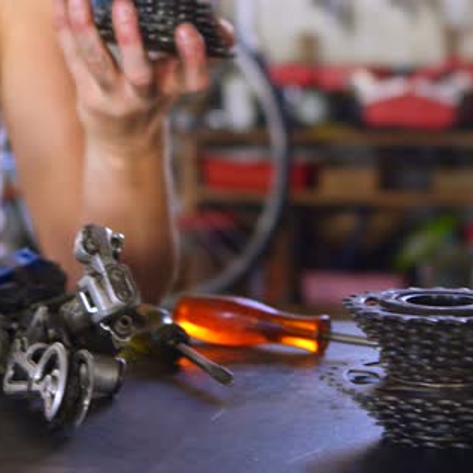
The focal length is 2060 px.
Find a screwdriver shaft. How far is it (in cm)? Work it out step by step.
Pixel: (206, 364)
Endpoints: (176, 344), (231, 381)
Size in the image = √((231 − 176)² + (381 − 344)²) = 66 px
Physical size ≈ 4.0 cm
Depth = focal length × physical size / size in the image = 2060 × 4.0 / 66 = 124.8 cm
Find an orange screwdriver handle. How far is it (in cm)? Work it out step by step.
Pixel: (249, 323)
Endpoints: (173, 313), (328, 334)
Size in the image = √((328 − 173)² + (334 − 313)²) = 156 px
Physical size ≈ 10.3 cm
Depth = focal length × physical size / size in the image = 2060 × 10.3 / 156 = 136.0 cm
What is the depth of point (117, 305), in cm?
119.8
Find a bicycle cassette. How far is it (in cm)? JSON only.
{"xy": [446, 367], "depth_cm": 111.4}
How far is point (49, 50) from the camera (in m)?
1.828
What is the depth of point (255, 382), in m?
1.259
